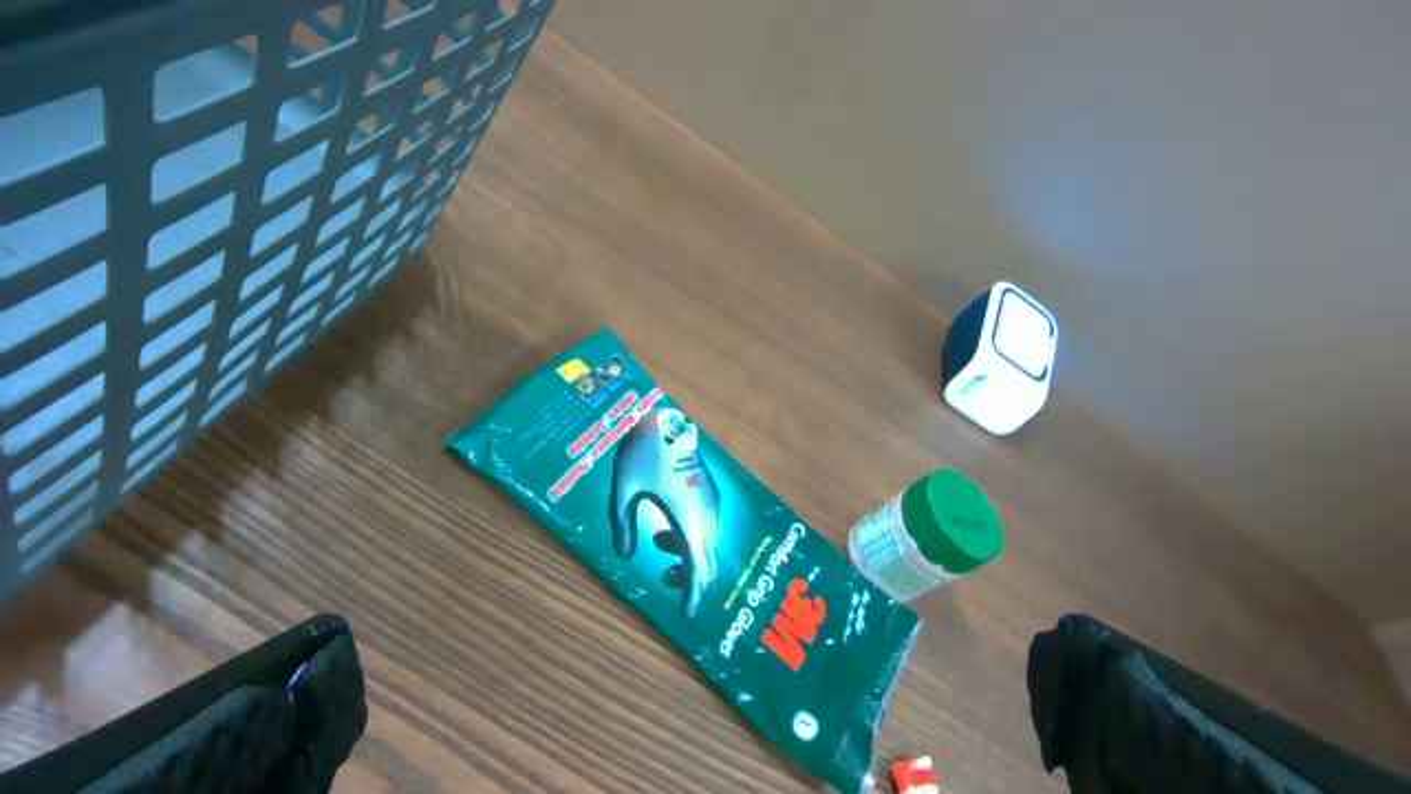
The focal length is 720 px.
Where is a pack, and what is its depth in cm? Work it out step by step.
Pixel: (796, 638)
Endpoints: (521, 381), (882, 712)
Size in pixels = √((882 − 521)² + (712 − 381)²) = 490 px
Actual size ≈ 29.0 cm
Depth = focal length × actual size ÷ size in pixels = 720 × 29.0 ÷ 490 = 42.6 cm
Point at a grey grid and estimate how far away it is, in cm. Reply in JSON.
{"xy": [115, 415], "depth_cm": 22.8}
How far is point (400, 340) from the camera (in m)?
0.410
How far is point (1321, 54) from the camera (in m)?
0.566
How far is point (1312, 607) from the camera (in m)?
0.876
